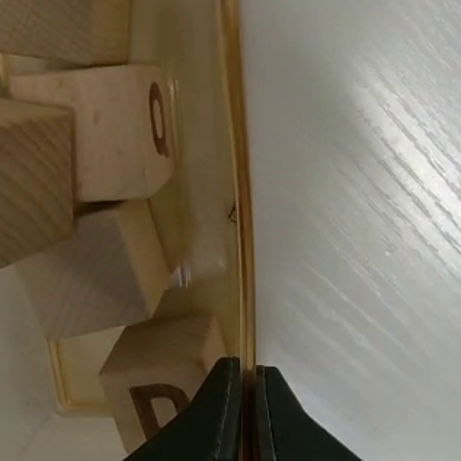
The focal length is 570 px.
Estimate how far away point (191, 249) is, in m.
0.170
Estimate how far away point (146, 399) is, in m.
0.152
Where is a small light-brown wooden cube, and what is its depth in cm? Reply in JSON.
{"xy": [119, 103], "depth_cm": 12.7}
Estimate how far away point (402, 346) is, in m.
0.179
